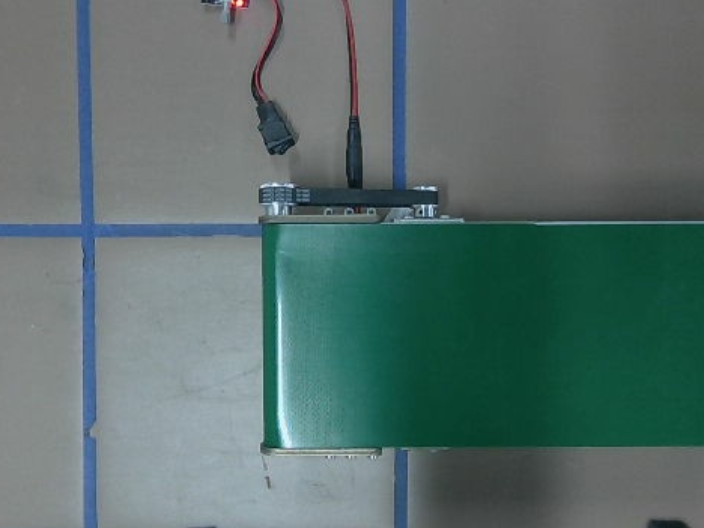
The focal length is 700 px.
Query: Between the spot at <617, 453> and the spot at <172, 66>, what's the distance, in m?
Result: approximately 0.448 meters
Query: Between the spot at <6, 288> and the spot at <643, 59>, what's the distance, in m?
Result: approximately 0.513 meters
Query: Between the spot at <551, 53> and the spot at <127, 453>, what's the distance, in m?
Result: approximately 0.444 meters
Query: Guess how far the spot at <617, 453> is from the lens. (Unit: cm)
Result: approximately 52.1 centimeters
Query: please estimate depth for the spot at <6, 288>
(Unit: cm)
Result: approximately 54.3 centimeters
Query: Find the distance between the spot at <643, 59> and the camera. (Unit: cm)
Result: approximately 52.3 centimeters
